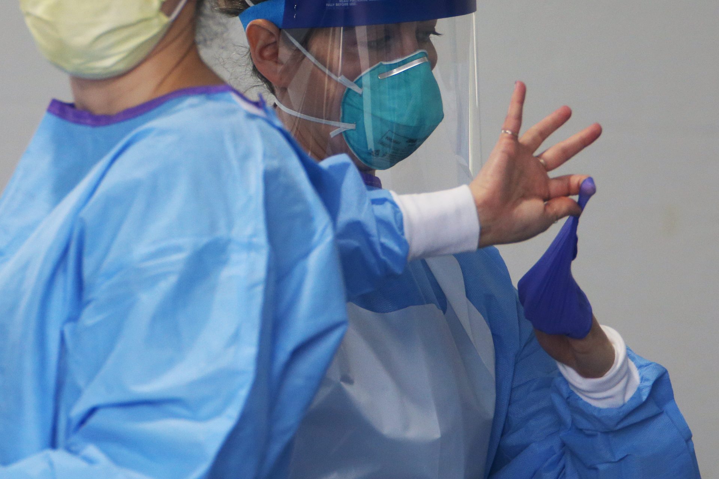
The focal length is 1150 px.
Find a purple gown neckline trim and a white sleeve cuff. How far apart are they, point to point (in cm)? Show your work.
Purple gown neckline trim: at (129, 112), depth ≈ 103.6 cm
White sleeve cuff: at (439, 222), depth ≈ 115.4 cm
Offset across the image ≈ 30.2 cm
Depth offset = 115.4 − 103.6 = 11.8 cm
Straight-line distance = √(offset across the image² + depth offset²) = √(30.2² + 11.8²) = 32.4 cm
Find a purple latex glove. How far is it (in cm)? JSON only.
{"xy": [558, 283], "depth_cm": 134.7}
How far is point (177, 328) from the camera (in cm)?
95.8
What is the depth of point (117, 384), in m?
0.951
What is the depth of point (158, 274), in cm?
95.3
